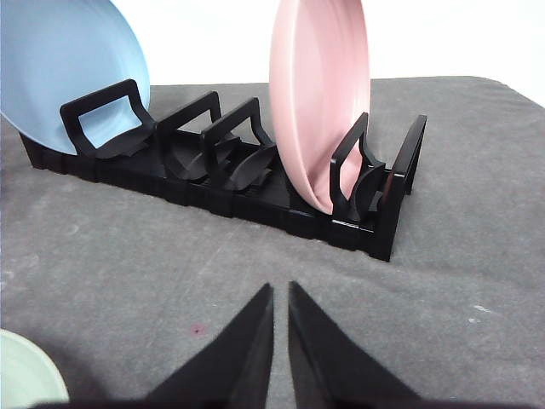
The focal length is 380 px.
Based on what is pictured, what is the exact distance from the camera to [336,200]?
31.2cm

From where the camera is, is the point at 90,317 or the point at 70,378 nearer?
the point at 70,378

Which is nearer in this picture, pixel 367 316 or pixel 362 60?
pixel 367 316

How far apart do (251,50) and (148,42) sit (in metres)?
0.175

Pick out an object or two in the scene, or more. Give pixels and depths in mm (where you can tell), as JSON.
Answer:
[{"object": "pink round plate", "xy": [320, 102], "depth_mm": 356}, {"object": "rack", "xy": [230, 170]}]

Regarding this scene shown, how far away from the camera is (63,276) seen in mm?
294

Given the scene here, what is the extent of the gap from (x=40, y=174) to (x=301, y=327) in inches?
16.98

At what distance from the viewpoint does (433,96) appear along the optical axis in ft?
2.056

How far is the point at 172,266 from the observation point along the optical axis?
0.303 m

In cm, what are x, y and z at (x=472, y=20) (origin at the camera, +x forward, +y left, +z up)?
(65.8, -32.8, 31.0)

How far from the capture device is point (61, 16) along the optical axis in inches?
16.62

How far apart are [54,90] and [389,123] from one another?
41.2 centimetres

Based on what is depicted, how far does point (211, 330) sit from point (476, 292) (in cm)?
18.8

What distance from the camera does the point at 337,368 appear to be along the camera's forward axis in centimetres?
7.6

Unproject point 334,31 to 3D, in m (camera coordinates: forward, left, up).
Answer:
(0.345, -0.049, 0.153)

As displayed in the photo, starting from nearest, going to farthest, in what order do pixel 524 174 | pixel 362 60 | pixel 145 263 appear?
pixel 145 263 → pixel 362 60 → pixel 524 174

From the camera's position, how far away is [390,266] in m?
0.301

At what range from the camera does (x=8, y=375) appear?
0.213 meters
